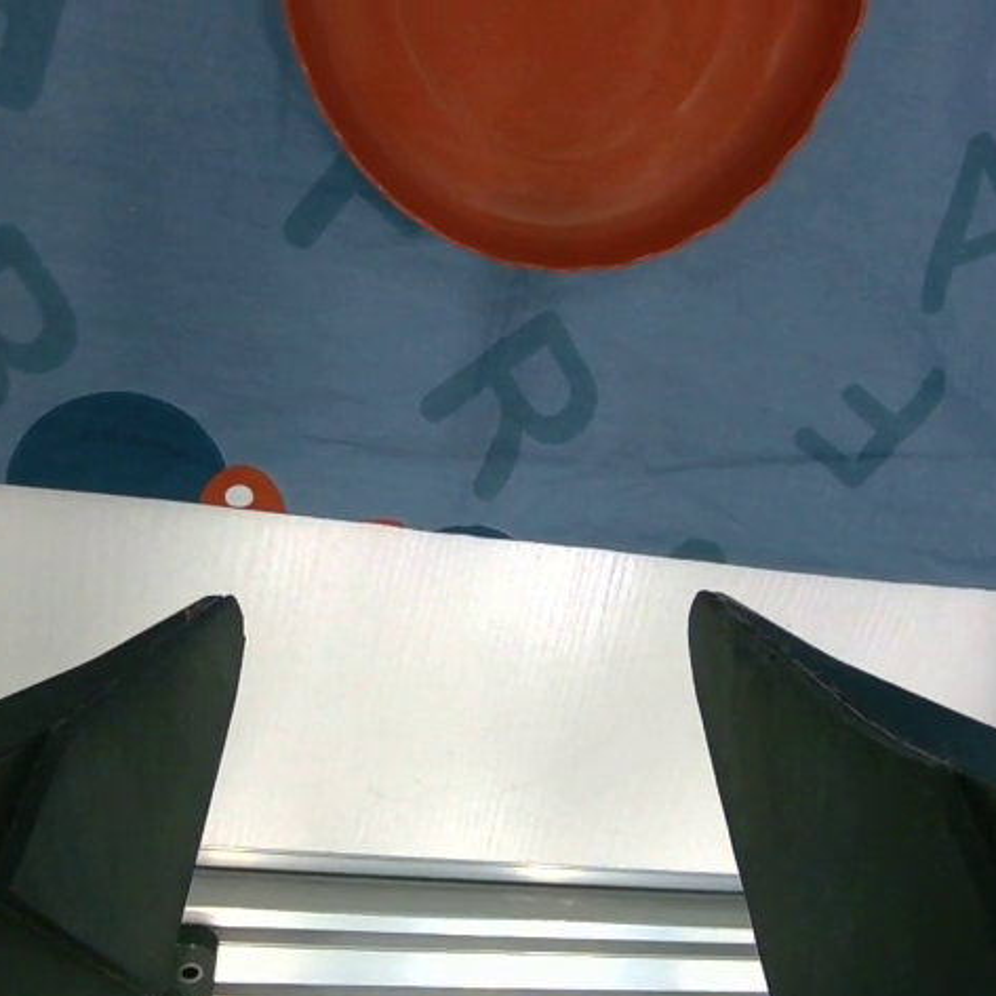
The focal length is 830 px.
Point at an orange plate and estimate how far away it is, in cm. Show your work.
Pixel: (561, 135)
Endpoints: (337, 134), (805, 134)
Size in pixels = 805 - 337 = 468 px
Physical size ≈ 15.1 cm
Depth = focal length · physical size / size in pixels = 830 · 15.1 / 468 = 26.8 cm
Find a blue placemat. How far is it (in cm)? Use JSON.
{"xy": [83, 251], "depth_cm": 24.9}
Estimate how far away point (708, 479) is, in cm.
30.9
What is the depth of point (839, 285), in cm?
29.2
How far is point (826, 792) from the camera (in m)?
0.09
